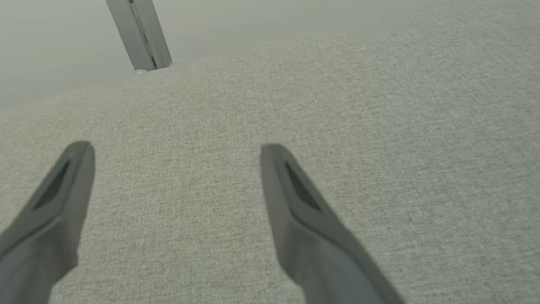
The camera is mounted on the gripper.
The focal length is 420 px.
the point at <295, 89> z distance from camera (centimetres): 35.2
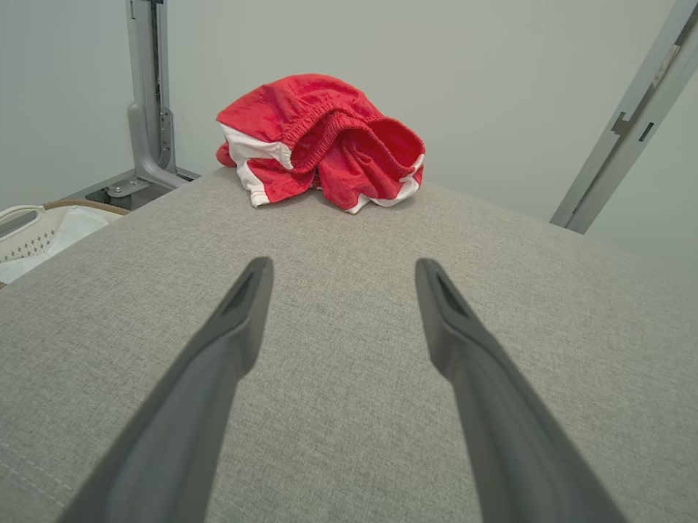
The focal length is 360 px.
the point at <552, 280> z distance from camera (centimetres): 34.5
